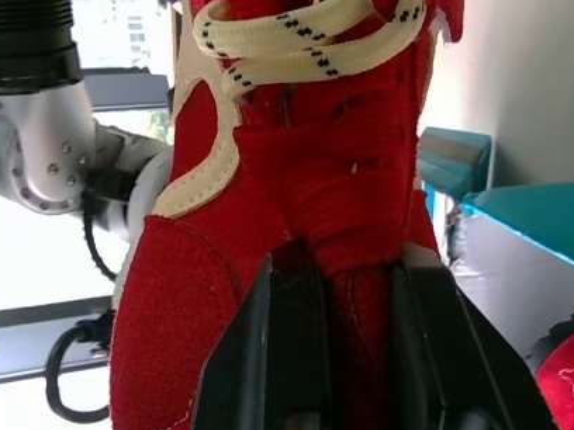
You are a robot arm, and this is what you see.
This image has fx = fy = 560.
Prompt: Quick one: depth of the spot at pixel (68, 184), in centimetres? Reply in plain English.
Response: In this image, the depth of the spot at pixel (68, 184) is roughly 30.2 centimetres.

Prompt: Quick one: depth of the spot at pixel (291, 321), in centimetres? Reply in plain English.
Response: In this image, the depth of the spot at pixel (291, 321) is roughly 6.8 centimetres.

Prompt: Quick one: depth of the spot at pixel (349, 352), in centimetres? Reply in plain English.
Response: In this image, the depth of the spot at pixel (349, 352) is roughly 7.4 centimetres.

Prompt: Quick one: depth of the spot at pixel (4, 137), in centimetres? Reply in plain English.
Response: In this image, the depth of the spot at pixel (4, 137) is roughly 27.9 centimetres.

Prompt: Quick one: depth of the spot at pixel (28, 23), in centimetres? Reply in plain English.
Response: In this image, the depth of the spot at pixel (28, 23) is roughly 26.1 centimetres.

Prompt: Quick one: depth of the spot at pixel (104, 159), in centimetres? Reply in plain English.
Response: In this image, the depth of the spot at pixel (104, 159) is roughly 31.0 centimetres.

